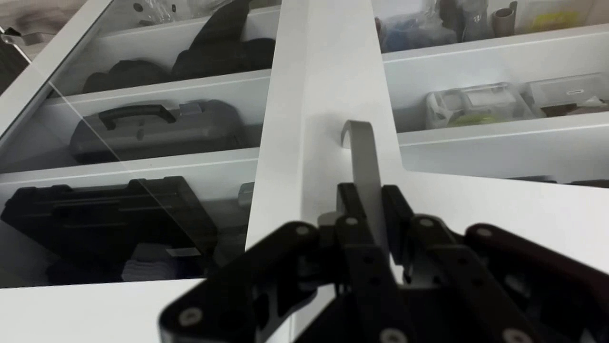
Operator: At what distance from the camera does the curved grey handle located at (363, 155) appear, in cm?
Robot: 18.5
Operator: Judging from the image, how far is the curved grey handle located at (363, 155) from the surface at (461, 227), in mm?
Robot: 77
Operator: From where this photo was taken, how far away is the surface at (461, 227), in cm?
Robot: 20.6
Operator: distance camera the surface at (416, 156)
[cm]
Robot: 50.8
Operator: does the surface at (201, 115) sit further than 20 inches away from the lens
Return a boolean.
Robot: True
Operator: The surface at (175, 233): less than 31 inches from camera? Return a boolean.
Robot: True
